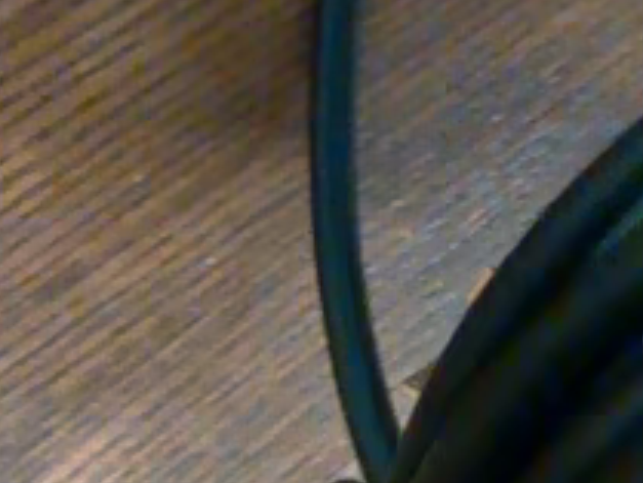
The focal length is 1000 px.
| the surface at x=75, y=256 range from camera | 119 mm |
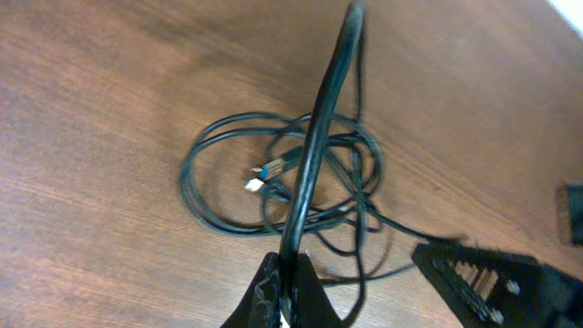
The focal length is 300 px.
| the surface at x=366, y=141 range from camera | 377 mm |
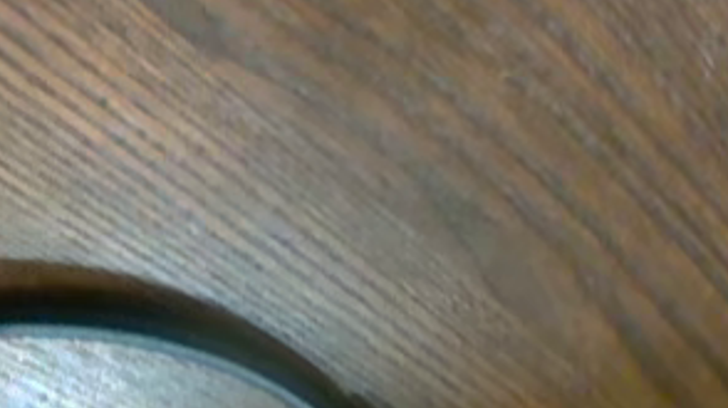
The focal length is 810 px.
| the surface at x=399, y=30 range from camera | 115 mm |
